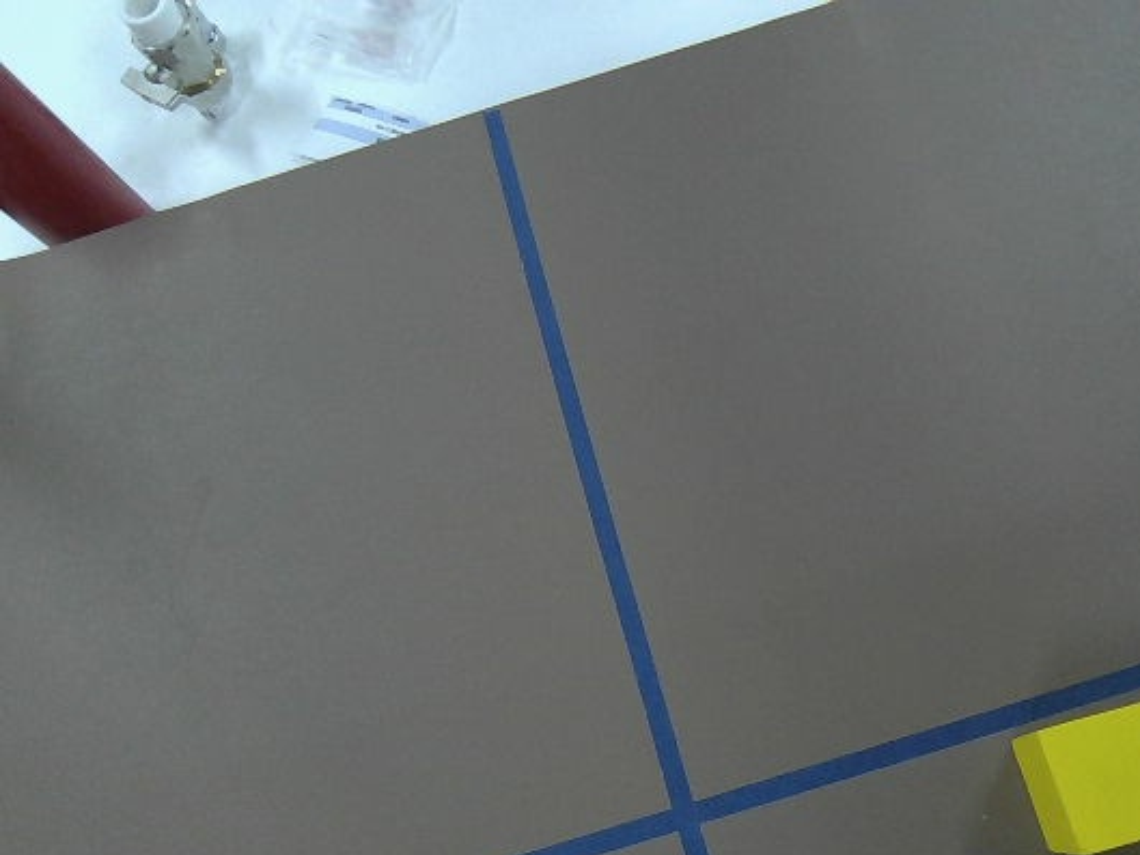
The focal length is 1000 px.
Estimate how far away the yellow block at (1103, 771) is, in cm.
37.0
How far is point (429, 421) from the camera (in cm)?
51.8
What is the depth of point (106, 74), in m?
0.719
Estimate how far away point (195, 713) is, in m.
0.487
